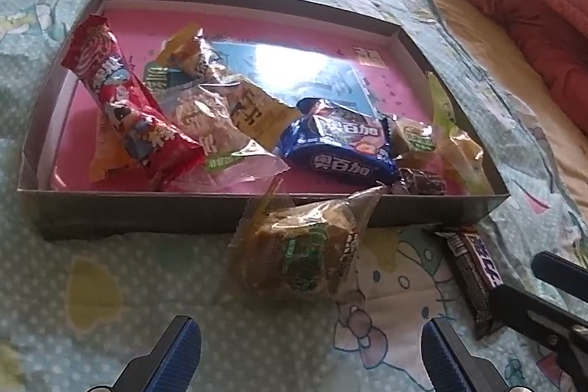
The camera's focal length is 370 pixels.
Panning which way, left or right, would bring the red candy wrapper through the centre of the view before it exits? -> left
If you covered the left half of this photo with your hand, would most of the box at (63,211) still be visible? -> no
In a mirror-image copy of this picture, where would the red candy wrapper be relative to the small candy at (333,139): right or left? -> right
